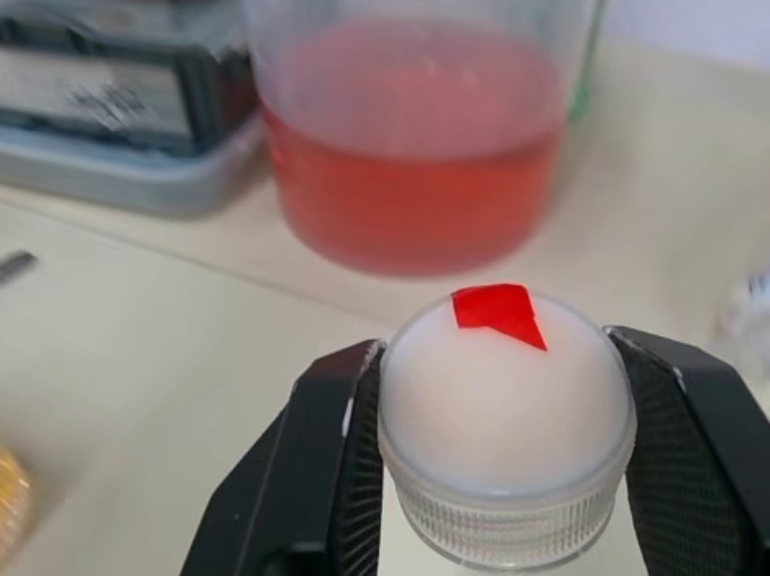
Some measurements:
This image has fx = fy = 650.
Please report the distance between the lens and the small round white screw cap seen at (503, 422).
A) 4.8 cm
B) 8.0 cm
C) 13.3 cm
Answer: B) 8.0 cm
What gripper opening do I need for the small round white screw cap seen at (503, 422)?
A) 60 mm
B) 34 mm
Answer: B) 34 mm
